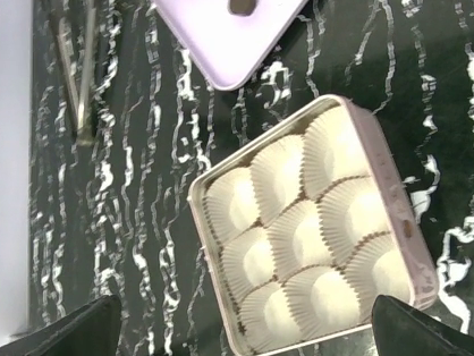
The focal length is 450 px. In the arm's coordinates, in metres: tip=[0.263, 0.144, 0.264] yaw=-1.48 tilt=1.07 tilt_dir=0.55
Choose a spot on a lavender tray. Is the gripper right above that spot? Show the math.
Lavender tray: at (227, 44)
Spot straight below the gripper: (454, 276)
Offset right in the picture ≈ -0.222 m
Offset up in the picture ≈ 0.247 m
Picture right, in the arm's axes = (cos(yaw), sin(yaw)) = (cos(-1.48), sin(-1.48)) = (0.091, -0.996)
Picture up, in the arm's axes = (-sin(yaw), cos(yaw)) = (0.996, 0.091)
Move = offset right · picture right + offset up · picture up = -0.222 · (0.091, -0.996) + 0.247 · (0.996, 0.091) = (0.226, 0.244) m
Goal = tip + move = (0.263, 0.144) + (0.226, 0.244) = (0.489, 0.388) m
Length of the move = √(0.226² + 0.244²) = 0.333 m
Lined up (within 0.02 m)? 0.333 ≥ 0.02, so no
